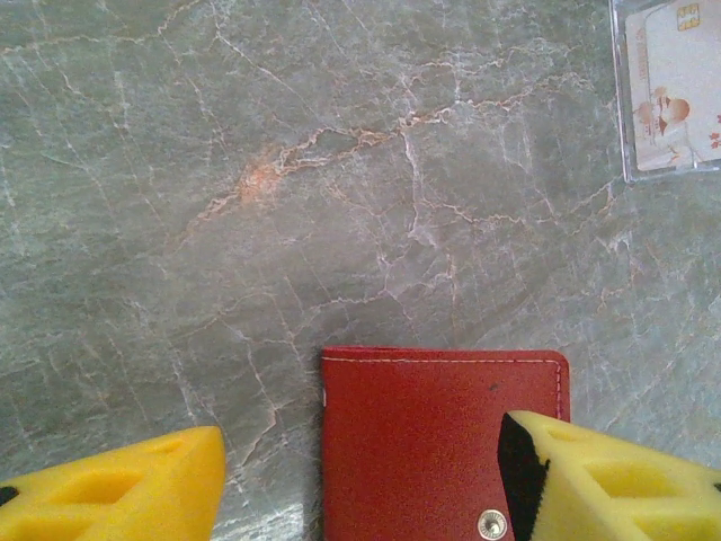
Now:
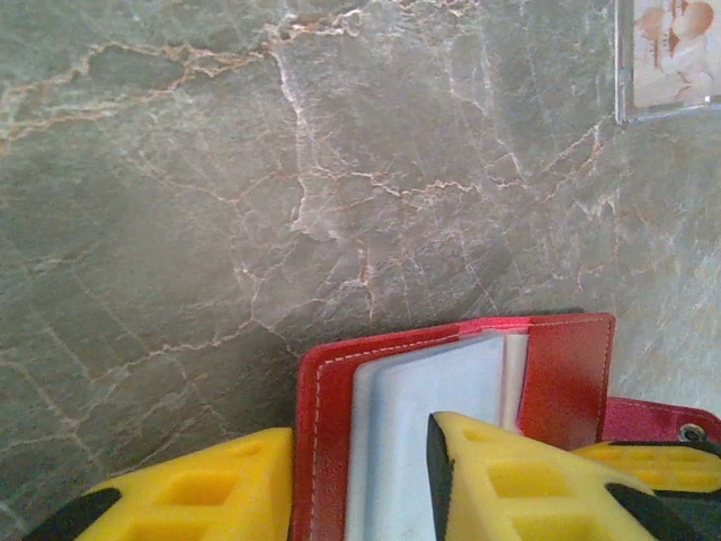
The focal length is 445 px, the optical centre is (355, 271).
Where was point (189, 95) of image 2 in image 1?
[360, 155]
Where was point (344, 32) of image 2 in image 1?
[440, 121]
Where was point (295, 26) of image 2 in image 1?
[414, 118]
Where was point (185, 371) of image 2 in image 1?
[348, 315]
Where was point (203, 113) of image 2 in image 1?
[366, 165]
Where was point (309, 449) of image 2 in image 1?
moved
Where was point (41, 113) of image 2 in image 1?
[294, 162]
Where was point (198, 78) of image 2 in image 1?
[364, 146]
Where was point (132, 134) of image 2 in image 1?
[332, 175]
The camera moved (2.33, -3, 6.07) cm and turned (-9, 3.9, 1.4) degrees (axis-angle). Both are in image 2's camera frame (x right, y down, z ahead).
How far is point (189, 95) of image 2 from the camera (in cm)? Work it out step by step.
In image 1: (360, 155)
Lens distortion: small
Corrected for the turn = (360, 155) rotated by (9, -3.9, -1.4) degrees = (325, 76)
Disparity in x = 325 - 189 = 136 px
Pixels from centre = 325 - 355 = -30 px
Depth = (focal length · move right - pixels from centre · move ahead) / disparity = (445 · 2.33 - (-30) · 6.07) / 136 = (1036.85 - (-182.1)) / 136 = 1218.95 / 136 = 9.0 cm
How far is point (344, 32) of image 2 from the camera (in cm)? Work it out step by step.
In image 1: (440, 121)
Lens distortion: small
Corrected for the turn = (440, 121) rotated by (9, -3.9, -1.4) degrees = (409, 38)
Disparity in x = 409 - 344 = 65 px
Pixels from centre = 409 - 355 = 54 px
Depth = (focal length · move right - pixels from centre · move ahead) / disparity = (445 · 2.33 - 54 · 6.07) / 65 = (1036.85 - 327.78) / 65 = 709.07 / 65 = 10.9 cm
